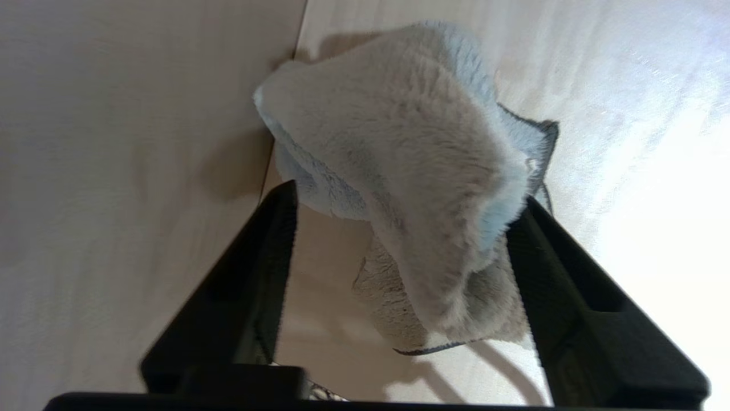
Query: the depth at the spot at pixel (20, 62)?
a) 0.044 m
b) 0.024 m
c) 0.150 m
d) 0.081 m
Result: d
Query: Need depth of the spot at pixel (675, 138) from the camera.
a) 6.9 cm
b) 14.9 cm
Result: b
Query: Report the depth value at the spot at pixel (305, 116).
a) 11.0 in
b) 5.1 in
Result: b
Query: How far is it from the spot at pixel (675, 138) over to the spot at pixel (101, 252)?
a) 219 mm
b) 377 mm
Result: a
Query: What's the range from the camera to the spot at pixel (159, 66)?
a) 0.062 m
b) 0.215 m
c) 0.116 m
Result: c
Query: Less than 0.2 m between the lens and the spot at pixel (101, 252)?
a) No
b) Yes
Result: b
